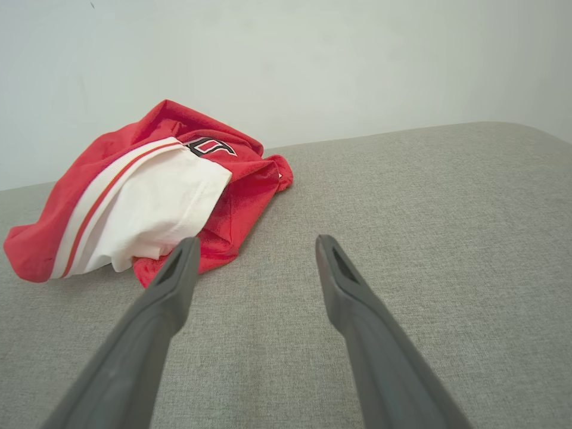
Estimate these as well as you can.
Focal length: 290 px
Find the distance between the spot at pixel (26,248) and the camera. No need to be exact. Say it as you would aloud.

Twenty centimetres.

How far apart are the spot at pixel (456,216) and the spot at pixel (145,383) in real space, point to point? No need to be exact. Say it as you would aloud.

Twenty-seven centimetres.

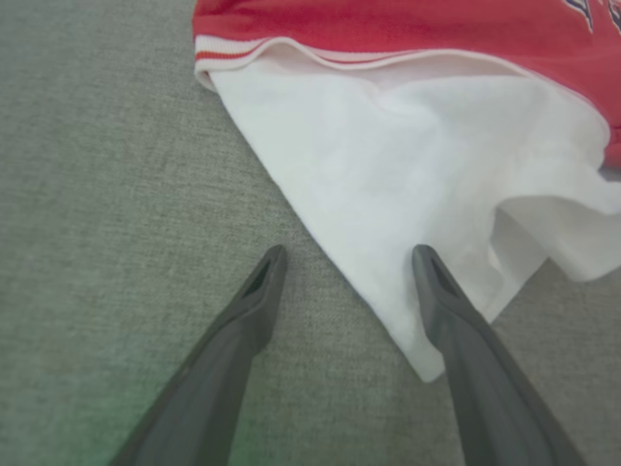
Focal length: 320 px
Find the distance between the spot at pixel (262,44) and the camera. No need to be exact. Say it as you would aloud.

Twelve centimetres.

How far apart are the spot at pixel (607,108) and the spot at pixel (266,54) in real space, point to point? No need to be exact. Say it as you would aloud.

Fifteen centimetres.

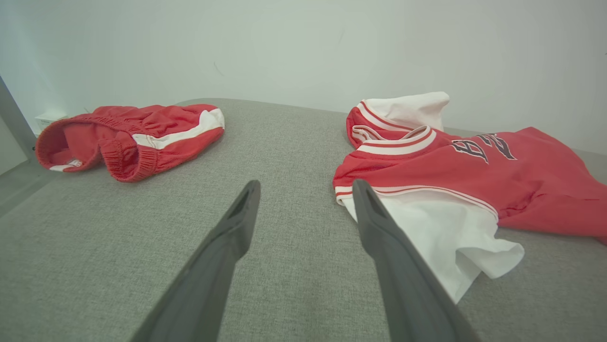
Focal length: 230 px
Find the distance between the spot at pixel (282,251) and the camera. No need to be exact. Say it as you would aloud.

Twenty centimetres.

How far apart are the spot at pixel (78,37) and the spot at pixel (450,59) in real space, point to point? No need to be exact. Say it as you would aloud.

One hundred one centimetres.

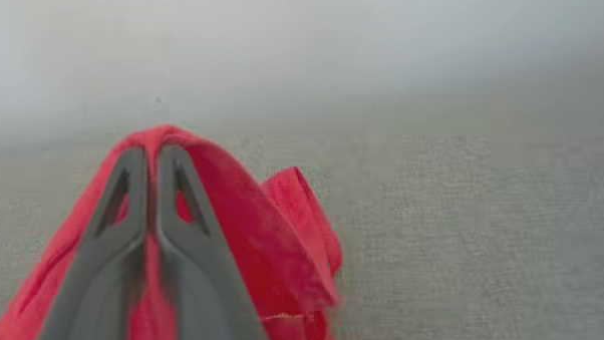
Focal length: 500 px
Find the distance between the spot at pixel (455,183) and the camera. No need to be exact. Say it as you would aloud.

Thirty-two centimetres.

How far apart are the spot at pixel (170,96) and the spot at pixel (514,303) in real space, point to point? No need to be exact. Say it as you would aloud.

Thirty-five centimetres.

